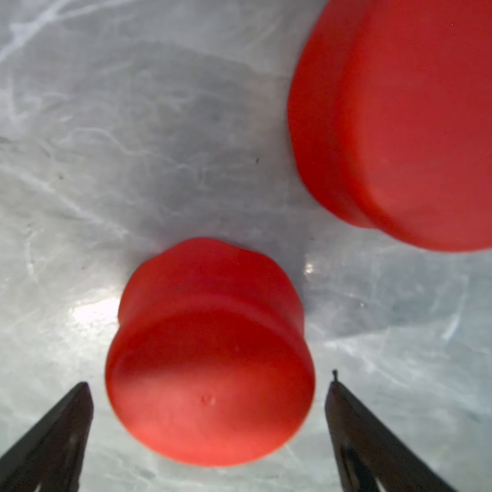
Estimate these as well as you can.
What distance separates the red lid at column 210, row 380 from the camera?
8.4 centimeters.
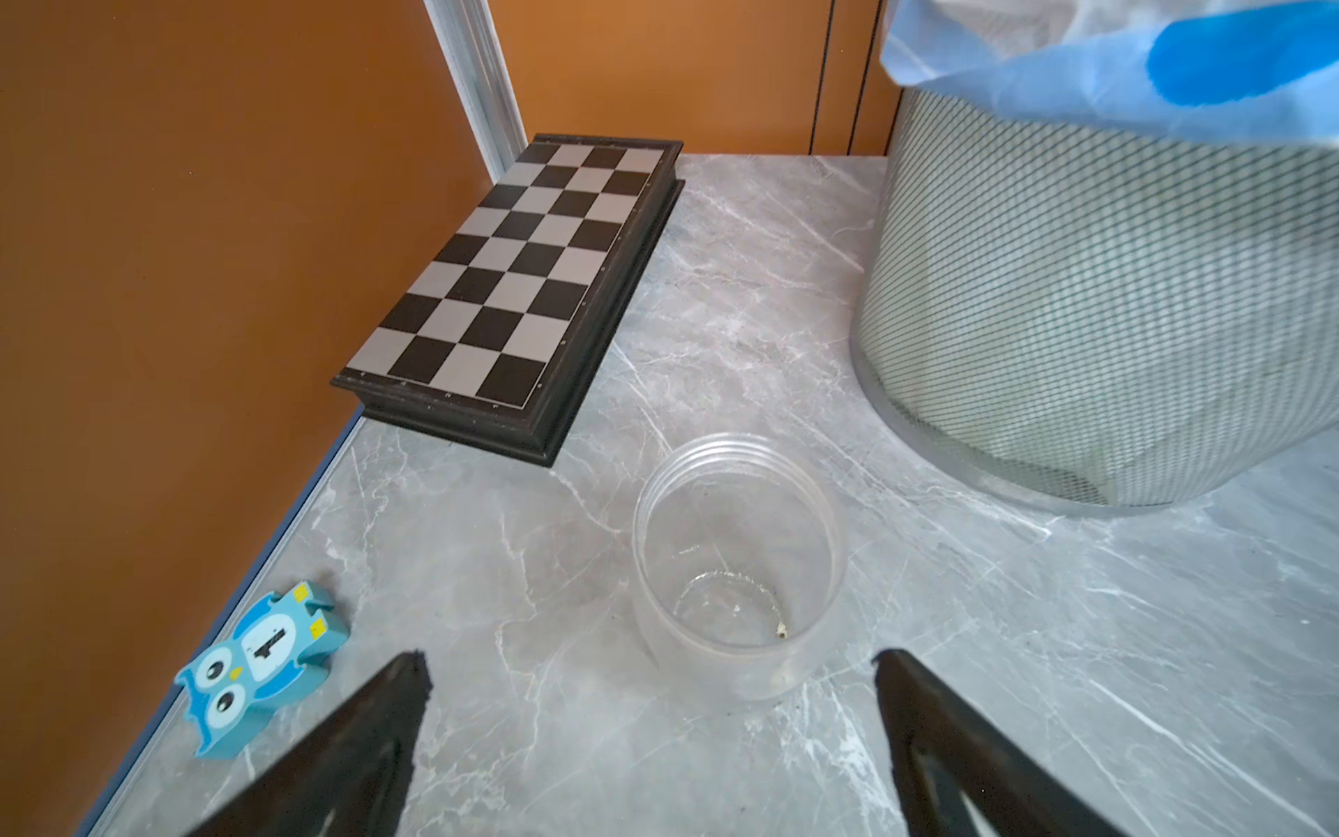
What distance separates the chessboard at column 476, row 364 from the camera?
31.1 centimeters.
